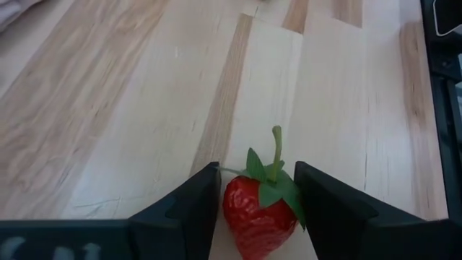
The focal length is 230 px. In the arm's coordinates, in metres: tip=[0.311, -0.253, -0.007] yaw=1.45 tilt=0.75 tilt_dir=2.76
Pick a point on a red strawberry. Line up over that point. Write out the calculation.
Red strawberry: at (259, 212)
Where the gripper would land: (255, 173)
Offset right in the image ≈ -0.004 m
Offset up in the image ≈ -0.018 m
Image right, in the arm's axes = (cos(yaw), sin(yaw)) = (cos(1.45), sin(1.45)) = (0.121, 0.993)
Image up, in the arm's axes = (-sin(yaw), cos(yaw)) = (-0.993, 0.121)
Move = offset right * image right + offset up * image up = -0.004 * (0.121, 0.993) + (-0.018) * (-0.993, 0.121) = (0.017, -0.006) m
Goal = tip + move = (0.311, -0.253) + (0.017, -0.006) = (0.328, -0.259) m
Distance to move = sqrt(0.017^2 + (-0.006)^2) = 0.018 m
Lined up before the move (within 0.02 m)? 0.018 < 0.02, so yes
